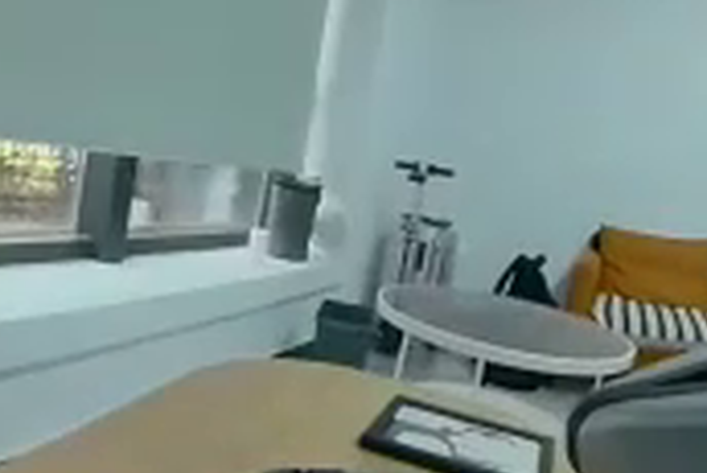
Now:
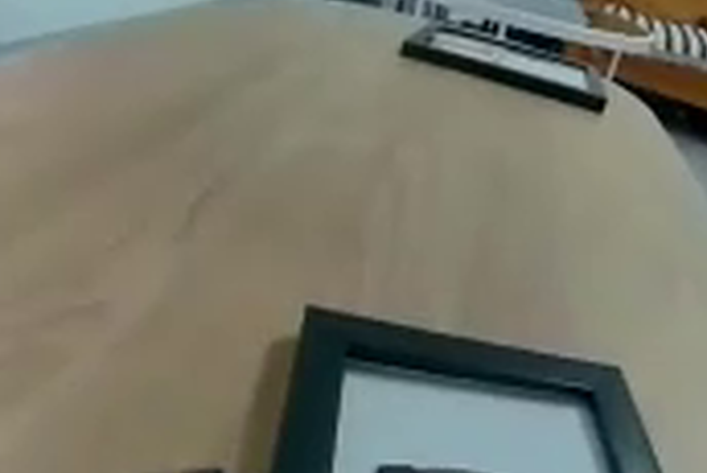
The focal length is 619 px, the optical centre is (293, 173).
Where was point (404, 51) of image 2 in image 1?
[363, 444]
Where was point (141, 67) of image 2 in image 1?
out of view
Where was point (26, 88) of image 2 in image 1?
out of view
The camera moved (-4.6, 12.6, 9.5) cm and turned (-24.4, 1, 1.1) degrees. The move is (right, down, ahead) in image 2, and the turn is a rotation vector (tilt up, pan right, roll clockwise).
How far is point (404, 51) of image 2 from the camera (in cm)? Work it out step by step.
In image 1: (363, 444)
Lens distortion: too large to triangulate
Depth: about 61.8 cm
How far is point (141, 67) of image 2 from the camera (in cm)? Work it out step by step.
In image 1: out of view, so can't triangulate
Depth: about 45.4 cm
